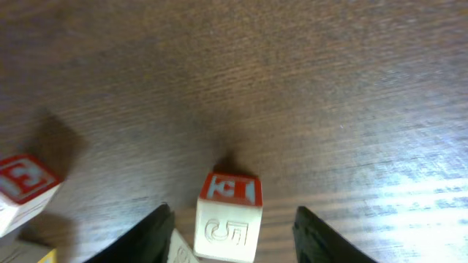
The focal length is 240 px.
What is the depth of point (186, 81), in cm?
12.5
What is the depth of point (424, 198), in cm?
12.5
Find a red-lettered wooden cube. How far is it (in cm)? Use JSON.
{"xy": [229, 204], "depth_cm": 10.6}
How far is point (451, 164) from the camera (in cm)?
11.9
